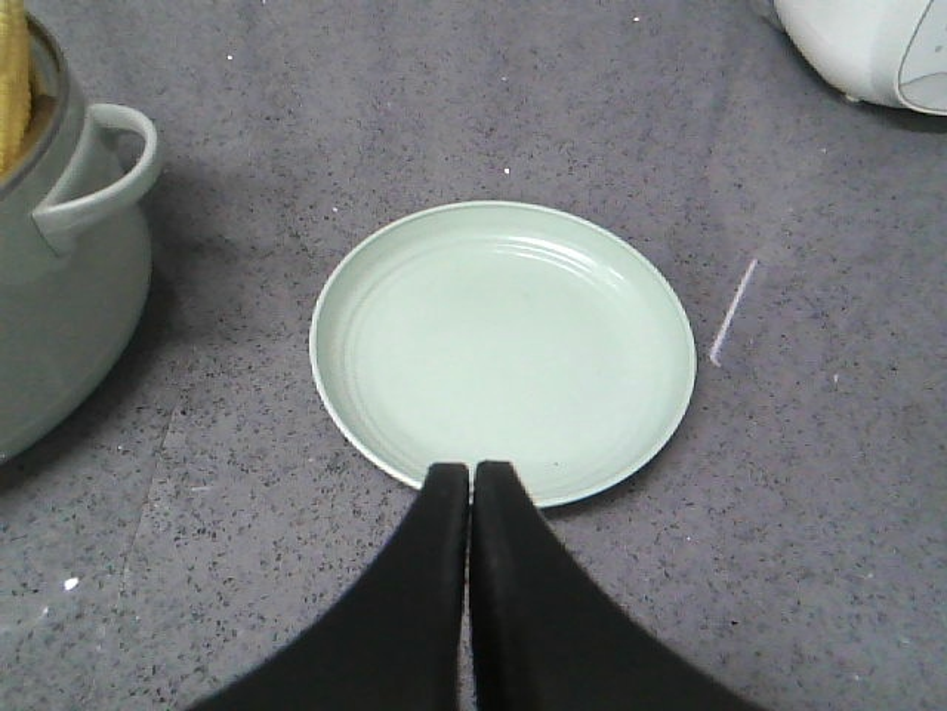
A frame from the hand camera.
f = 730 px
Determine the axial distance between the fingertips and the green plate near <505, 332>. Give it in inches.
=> around 10.9 inches
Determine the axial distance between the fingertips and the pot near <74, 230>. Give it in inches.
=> around 7.6 inches
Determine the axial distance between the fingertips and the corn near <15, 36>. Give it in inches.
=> around 8.9 inches
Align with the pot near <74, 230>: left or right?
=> left
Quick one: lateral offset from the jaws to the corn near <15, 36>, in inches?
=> 7.4 inches left
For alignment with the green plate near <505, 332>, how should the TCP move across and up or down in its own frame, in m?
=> 0.019 metres right / 0.075 metres down
